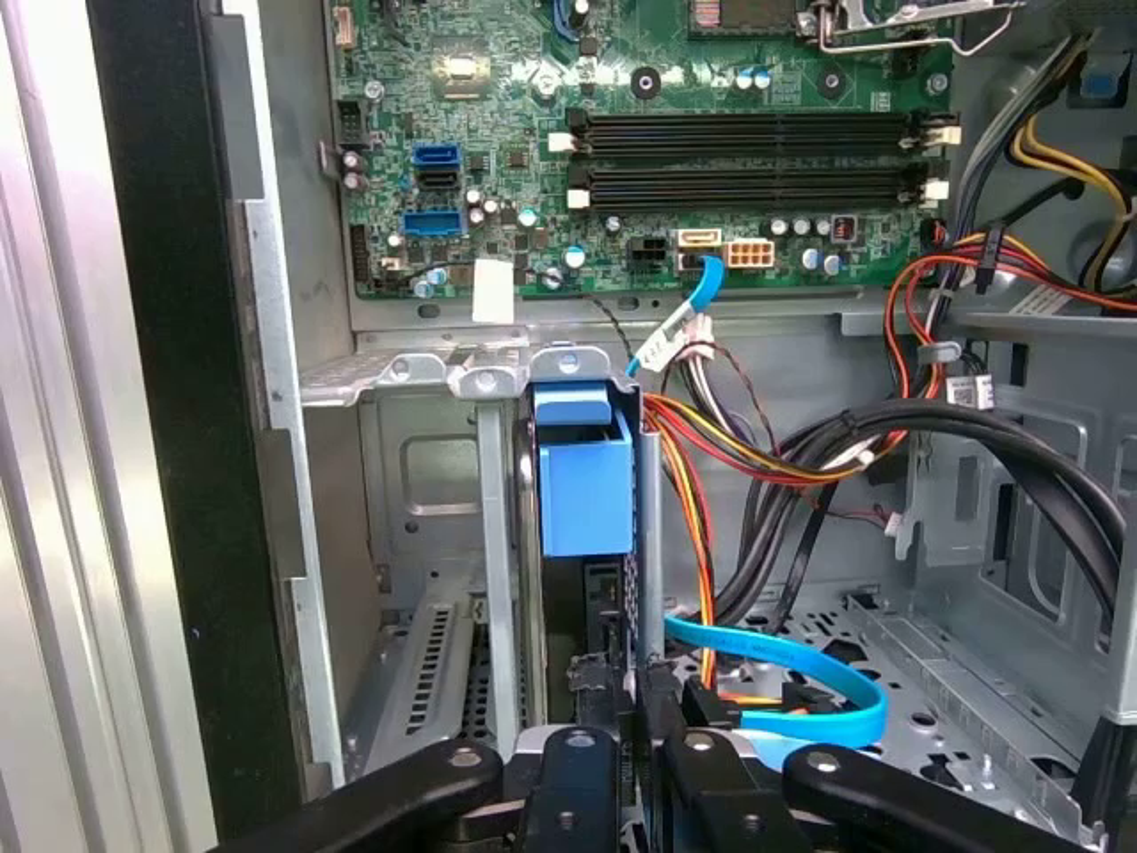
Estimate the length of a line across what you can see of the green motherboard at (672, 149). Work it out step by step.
Actual span ≈ 24.4 cm
Opposite edges: (341, 149), (942, 149)
Span in pixels = 942 - 341 = 601 px
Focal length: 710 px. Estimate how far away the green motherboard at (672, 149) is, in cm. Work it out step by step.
Depth = focal length * actual span / span in pixels = 710 * 24.4 / 601 = 28.8 cm
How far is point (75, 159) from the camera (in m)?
0.29
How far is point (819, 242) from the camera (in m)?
0.29
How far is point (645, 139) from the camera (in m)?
0.28
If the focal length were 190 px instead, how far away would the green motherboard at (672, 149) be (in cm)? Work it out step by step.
Depth = focal length * actual span / span in pixels = 190 * 24.4 / 601 = 7.7 cm
